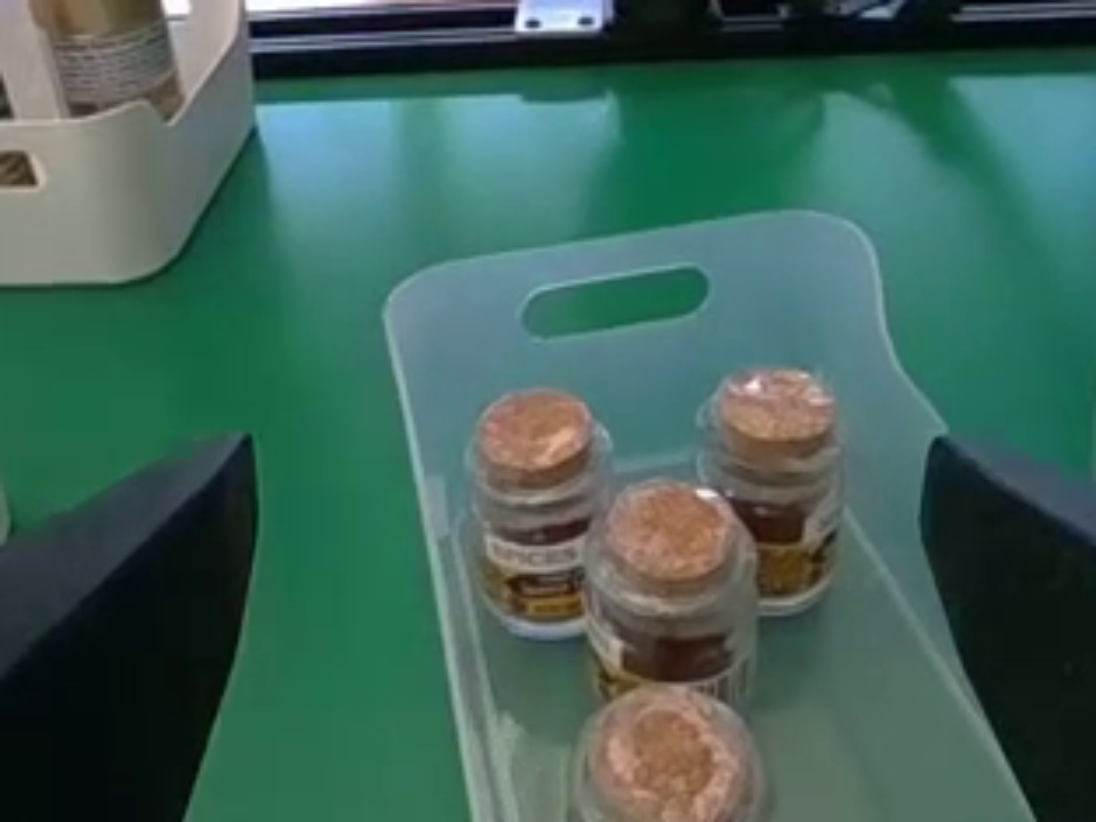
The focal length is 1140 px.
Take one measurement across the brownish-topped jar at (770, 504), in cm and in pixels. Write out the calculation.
True size ~ 6.8 cm
Endpoints: (763, 368), (777, 612)
Size in pixels = sqrt((777 - 763)**2 + (612 - 368)**2) = 244 px
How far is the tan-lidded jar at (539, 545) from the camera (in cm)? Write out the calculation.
True size ~ 6.6 cm
Endpoints: (539, 393), (539, 638)
Size in pixels = 638 - 393 = 245 px
Distance from the camera = focal length * true size / size in pixels = 1140 * 6.6 / 245 = 30.7 cm
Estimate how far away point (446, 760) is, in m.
0.289
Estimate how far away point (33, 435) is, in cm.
41.0
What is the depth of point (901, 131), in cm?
55.0
